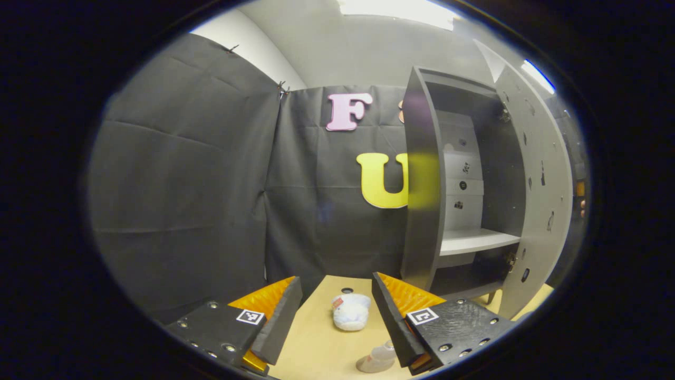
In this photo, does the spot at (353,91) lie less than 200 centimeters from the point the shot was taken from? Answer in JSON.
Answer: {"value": true}
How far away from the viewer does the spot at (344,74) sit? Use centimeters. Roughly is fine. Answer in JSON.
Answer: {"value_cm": 239}
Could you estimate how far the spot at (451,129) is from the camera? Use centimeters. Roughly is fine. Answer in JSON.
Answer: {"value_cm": 69}
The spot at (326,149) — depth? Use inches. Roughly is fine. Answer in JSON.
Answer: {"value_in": 41}
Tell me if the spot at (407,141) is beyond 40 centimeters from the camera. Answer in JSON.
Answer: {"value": true}
